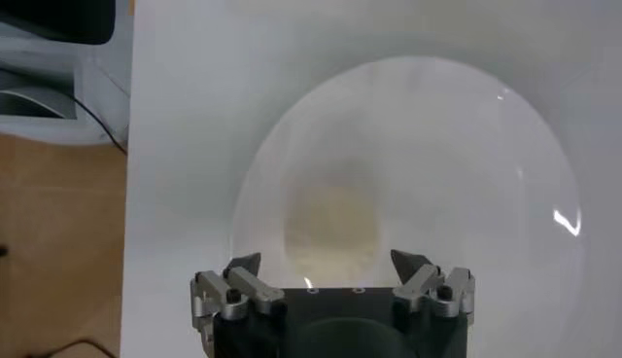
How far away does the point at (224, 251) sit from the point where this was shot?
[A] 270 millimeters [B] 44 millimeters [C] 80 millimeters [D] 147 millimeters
[A] 270 millimeters
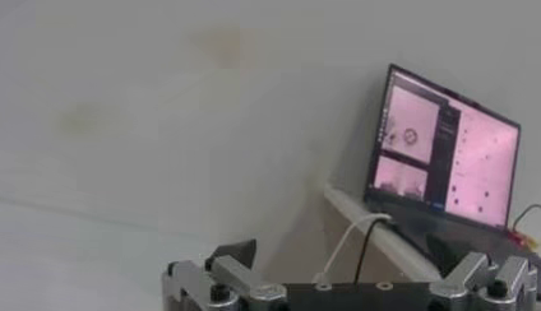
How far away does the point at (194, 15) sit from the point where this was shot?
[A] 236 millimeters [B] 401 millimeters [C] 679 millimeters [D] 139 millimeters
[C] 679 millimeters
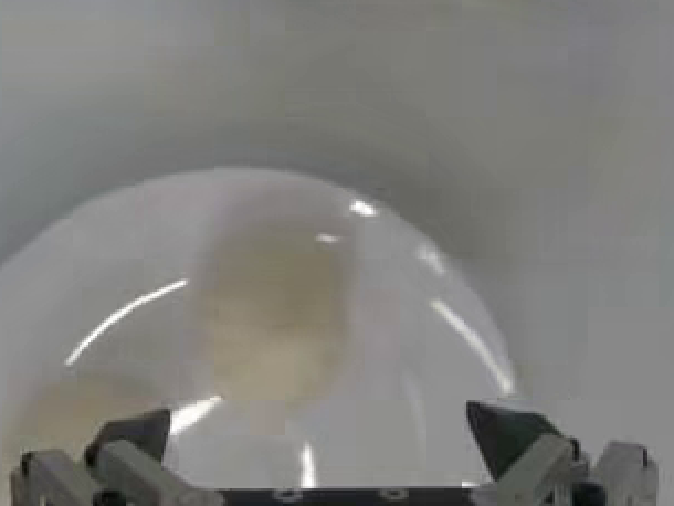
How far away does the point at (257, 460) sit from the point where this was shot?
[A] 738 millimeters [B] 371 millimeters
[B] 371 millimeters
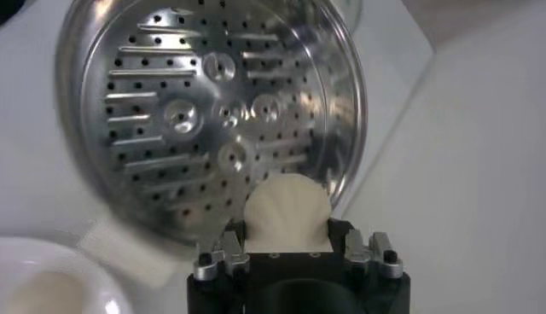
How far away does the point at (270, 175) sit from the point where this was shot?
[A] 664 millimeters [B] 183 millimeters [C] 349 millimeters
[C] 349 millimeters
